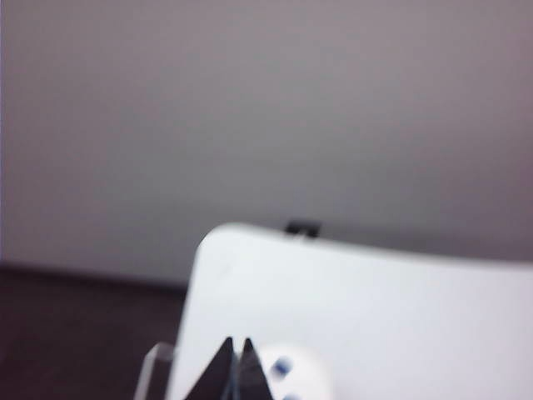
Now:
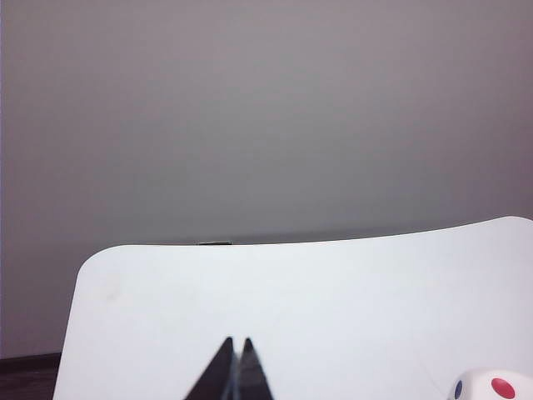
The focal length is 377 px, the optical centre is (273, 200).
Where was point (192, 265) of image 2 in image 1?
[288, 260]
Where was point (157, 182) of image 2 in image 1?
[263, 164]
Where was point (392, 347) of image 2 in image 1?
[459, 381]
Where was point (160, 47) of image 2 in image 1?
[288, 44]
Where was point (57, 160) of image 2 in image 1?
[185, 133]
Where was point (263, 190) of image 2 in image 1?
[359, 185]
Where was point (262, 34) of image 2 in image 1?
[390, 38]
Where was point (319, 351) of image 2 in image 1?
[389, 367]
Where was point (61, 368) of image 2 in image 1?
[181, 329]
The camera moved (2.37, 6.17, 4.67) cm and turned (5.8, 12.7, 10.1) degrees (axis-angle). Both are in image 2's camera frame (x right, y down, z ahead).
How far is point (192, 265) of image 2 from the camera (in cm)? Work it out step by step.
Match in image 1: (288, 260)
Lens distortion: small
With the camera's turn undone = (288, 260) rotated by (-5.8, -12.7, -10.1) degrees = (218, 305)
Shift in y = 305 - 265 = 40 px
Pixels from centre = 305 - 200 = 105 px
Depth = (focal length * move down - pixels from centre * move ahead) / shift = (377 * 6.17 - 105 * 4.67) / 40 = (2326.09 - 490.35) / 40 = 1835.74 / 40 = 45.9 cm
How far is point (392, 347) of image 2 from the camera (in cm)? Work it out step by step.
Match in image 1: (459, 381)
Lens distortion: small
With the camera's turn undone = (459, 381) rotated by (-5.8, -12.7, -10.1) degrees = (400, 384)
Shift in y = 384 - 347 = 37 px
Pixels from centre = 384 - 200 = 184 px
Depth = (focal length * move down - pixels from centre * move ahead) / shift = (377 * 6.17 - 184 * 4.67) / 37 = (2326.09 - 859.28) / 37 = 1466.81 / 37 = 39.6 cm
